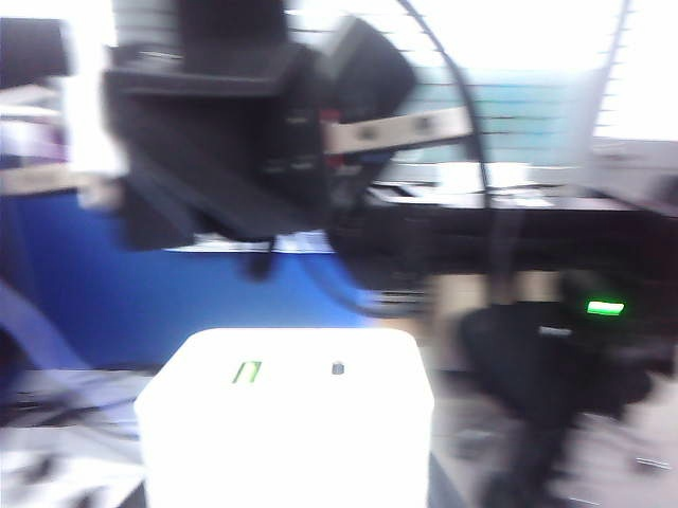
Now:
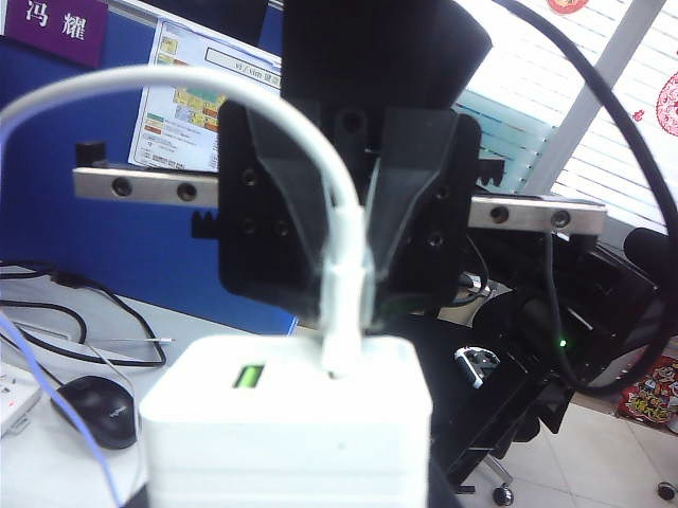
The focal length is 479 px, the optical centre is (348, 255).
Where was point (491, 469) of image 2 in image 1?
[622, 439]
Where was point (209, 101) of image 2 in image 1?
hidden
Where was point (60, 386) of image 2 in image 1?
hidden
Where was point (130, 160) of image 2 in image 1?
hidden
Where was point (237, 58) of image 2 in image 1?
hidden
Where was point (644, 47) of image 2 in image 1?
out of view
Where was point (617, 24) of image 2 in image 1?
out of view
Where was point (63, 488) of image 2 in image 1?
out of view
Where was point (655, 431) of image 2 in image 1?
out of view
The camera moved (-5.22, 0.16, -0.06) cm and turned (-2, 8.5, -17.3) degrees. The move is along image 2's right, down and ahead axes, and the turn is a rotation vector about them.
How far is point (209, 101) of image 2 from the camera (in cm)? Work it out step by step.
Match in image 1: hidden, so can't triangulate
Depth ≈ 66.6 cm
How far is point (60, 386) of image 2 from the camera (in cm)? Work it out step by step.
Match in image 1: hidden, so can't triangulate
Depth ≈ 57.8 cm
